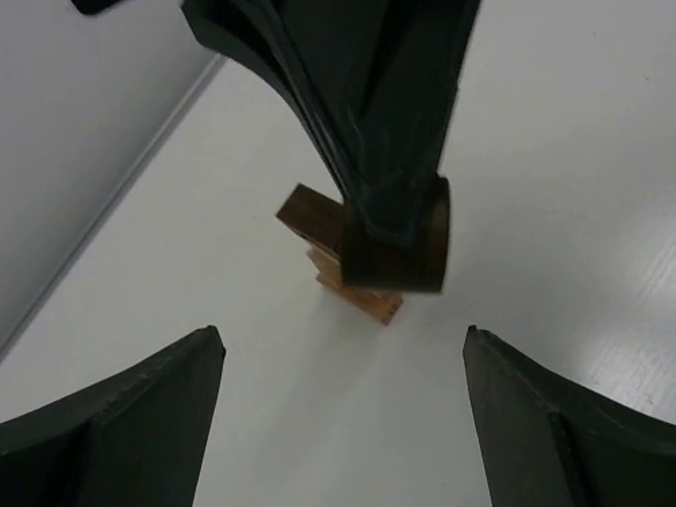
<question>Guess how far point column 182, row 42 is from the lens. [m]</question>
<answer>0.704m</answer>
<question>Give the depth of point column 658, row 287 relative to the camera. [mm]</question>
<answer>334mm</answer>
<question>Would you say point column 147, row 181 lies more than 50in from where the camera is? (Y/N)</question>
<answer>N</answer>
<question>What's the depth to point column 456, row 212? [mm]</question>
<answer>429mm</answer>
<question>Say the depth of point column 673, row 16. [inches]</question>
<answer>16.2in</answer>
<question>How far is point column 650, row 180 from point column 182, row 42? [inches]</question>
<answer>22.9in</answer>
